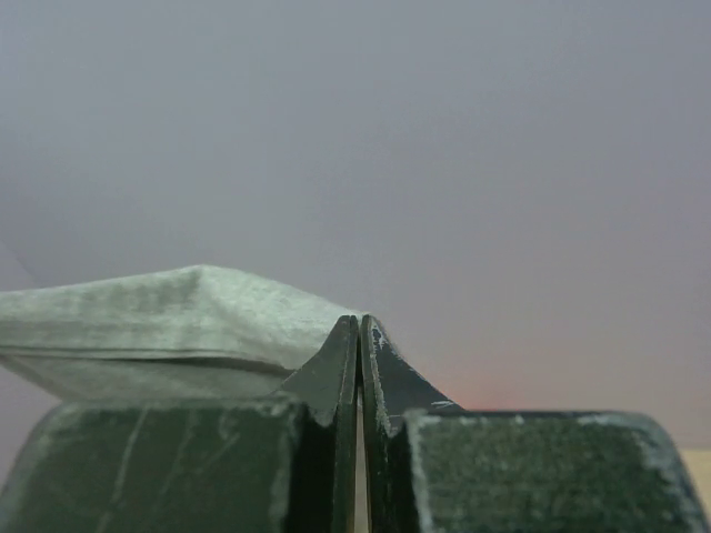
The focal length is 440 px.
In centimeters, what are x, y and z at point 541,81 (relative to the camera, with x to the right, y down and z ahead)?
(16.7, -18.0, 40.8)

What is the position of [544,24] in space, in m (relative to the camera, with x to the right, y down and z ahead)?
(0.160, -0.220, 0.382)

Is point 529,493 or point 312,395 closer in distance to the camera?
point 529,493

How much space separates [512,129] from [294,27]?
0.239 meters

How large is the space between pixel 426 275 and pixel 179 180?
34.2cm

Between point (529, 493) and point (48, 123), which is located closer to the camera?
point (529, 493)

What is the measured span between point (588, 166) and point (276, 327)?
15.12 inches

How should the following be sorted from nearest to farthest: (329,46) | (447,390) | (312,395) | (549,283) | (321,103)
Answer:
(312,395), (329,46), (321,103), (549,283), (447,390)

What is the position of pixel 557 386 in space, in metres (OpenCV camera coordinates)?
(0.277, 0.164, 0.625)

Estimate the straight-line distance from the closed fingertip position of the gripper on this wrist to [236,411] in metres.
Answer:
0.117

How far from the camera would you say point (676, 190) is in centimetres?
43.6

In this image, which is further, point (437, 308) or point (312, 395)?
point (437, 308)

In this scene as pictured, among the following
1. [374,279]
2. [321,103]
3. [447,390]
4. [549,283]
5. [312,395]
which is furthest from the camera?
[447,390]

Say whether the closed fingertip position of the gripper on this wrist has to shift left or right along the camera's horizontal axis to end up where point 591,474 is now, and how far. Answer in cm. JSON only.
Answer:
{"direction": "right", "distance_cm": 1.7}

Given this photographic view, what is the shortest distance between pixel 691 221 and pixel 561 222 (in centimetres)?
12.6

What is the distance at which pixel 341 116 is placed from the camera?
1.537 feet

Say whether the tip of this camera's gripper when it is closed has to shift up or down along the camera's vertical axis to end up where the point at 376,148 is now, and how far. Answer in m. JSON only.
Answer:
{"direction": "up", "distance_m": 0.155}

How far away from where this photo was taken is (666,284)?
0.495 meters

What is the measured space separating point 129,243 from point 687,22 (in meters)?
0.704

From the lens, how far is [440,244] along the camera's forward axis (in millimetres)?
532

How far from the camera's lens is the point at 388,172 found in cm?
49.3

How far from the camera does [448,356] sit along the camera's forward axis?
639mm

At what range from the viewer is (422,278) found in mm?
566

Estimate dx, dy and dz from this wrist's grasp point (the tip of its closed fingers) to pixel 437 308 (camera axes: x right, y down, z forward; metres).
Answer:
(0.099, 0.029, 0.440)

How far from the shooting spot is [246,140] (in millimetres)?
509

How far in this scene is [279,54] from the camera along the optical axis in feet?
1.465

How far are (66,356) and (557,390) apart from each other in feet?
2.000
